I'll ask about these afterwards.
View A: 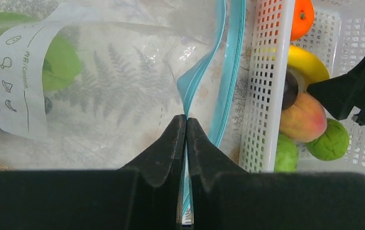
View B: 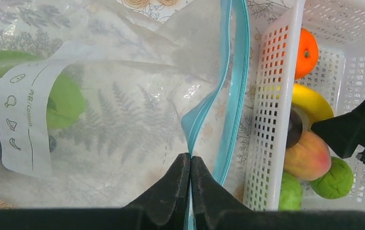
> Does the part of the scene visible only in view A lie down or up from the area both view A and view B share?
down
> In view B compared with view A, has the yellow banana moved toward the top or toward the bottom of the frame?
toward the bottom
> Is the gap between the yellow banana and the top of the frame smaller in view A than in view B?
yes
